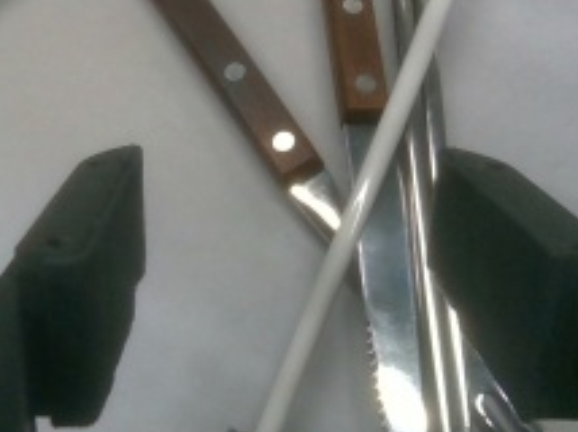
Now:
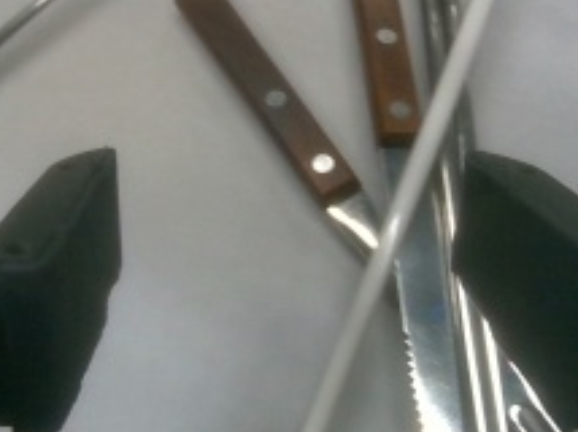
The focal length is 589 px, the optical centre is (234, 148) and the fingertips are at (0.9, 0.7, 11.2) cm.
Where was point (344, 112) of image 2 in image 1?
[307, 86]
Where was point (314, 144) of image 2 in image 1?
[275, 120]
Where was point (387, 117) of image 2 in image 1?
[352, 92]
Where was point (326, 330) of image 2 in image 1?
[285, 317]
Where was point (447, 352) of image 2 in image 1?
[409, 339]
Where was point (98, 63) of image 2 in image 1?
[48, 32]
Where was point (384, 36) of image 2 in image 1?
[351, 5]
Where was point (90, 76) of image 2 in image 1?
[39, 47]
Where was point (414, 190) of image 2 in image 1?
[379, 169]
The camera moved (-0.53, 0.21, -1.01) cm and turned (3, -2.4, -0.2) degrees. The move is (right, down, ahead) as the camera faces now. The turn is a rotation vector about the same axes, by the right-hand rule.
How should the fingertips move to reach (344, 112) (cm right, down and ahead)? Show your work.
Same point in image 1: (307, 86)
Lens distortion: small
With the camera's turn undone = (307, 86) rotated by (-3, 2.4, 0.2) degrees = (332, 117)
Shift in x = 332 - 344 = -12 px
Pixels from centre = 332 - 234 = 98 px
Depth = (focal length · move right - pixels from centre · move ahead) / shift = (589 · (-0.53) - 98 · (-1.01)) / (-12) = (-312.17 - (-98.98)) / (-12) = -213.19 / (-12) = 17.8 cm
Right of the camera = (x - centre x) · depth / focal length = (344 - 234) · 17.8 / 589 = 3.3 cm
Down from the camera = (y - centre y) · depth / focal length = (112 - 148) · 17.8 / 589 = -1.1 cm
From the fingertips = (right, down, depth) - fingertips = (3.3, -1.1, 17.8) - (0.9, 0.7, 11.2) = (2.4, -1.8, 6.6) cm
Would closing now pinch that exact spot? no
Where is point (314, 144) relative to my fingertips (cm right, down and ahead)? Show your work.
Same point in image 1: (275, 120)
Lens distortion: small
With the camera's turn undone = (275, 120) rotated by (-3, 2.4, 0.2) degrees = (300, 151)
Shift in x = 300 - 314 = -14 px
Pixels from centre = 300 - 234 = 66 px
Depth = (focal length · move right - pixels from centre · move ahead) / shift = (589 · (-0.53) - 66 · (-1.01)) / (-14) = (-312.17 - (-66.66)) / (-14) = -245.51 / (-14) = 17.5 cm
Right of the camera = (x - centre x) · depth / focal length = (314 - 234) · 17.5 / 589 = 2.4 cm
Down from the camera = (y - centre y) · depth / focal length = (144 - 148) · 17.5 / 589 = -0.1 cm
From the fingertips = (right, down, depth) - fingertips = (2.4, -0.1, 17.5) - (0.9, 0.7, 11.2) = (1.5, -0.8, 6.3) cm
Would closing now pinch that exact spot? no
